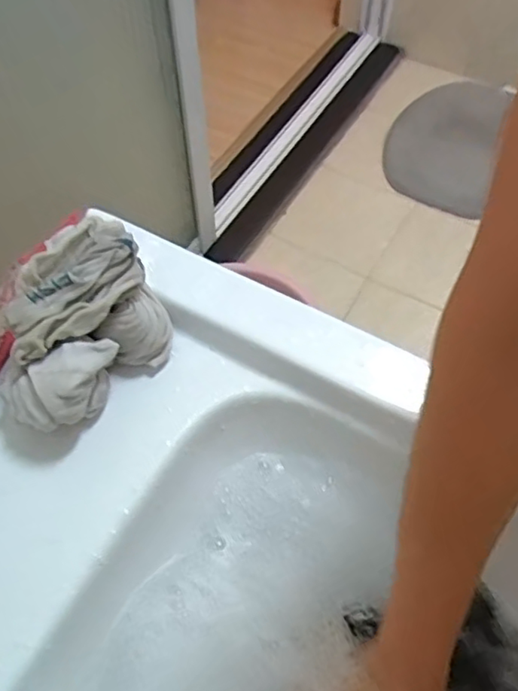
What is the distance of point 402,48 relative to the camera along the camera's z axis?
6.646 feet

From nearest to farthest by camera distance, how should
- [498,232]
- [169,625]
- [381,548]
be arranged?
[498,232] → [169,625] → [381,548]

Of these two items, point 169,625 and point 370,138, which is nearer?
point 169,625

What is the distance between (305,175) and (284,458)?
137.7 cm

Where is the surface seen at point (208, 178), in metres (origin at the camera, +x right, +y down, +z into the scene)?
(-0.143, -0.473, 1.722)

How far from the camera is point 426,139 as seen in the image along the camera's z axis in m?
1.846

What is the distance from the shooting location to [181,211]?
1761 mm

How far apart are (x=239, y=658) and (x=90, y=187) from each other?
52.77 inches

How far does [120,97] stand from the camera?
4.340 ft

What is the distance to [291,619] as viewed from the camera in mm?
431

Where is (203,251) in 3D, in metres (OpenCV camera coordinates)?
(-0.139, -0.235, 1.521)

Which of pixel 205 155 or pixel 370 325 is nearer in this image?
pixel 370 325

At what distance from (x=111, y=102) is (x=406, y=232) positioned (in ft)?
2.652

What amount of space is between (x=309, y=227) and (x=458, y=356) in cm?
136.2

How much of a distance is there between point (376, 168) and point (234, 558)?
1538 millimetres

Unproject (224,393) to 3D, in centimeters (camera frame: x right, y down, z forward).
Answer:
(-2.7, 3.8, 48.0)

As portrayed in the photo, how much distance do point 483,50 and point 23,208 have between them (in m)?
1.495

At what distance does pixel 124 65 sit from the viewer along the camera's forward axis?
1244mm

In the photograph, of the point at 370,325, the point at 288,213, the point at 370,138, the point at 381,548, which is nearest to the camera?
the point at 381,548

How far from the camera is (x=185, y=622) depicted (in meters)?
0.422

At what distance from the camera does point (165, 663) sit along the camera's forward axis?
0.408 metres

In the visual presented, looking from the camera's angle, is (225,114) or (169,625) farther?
(225,114)

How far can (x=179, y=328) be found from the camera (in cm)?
49.4
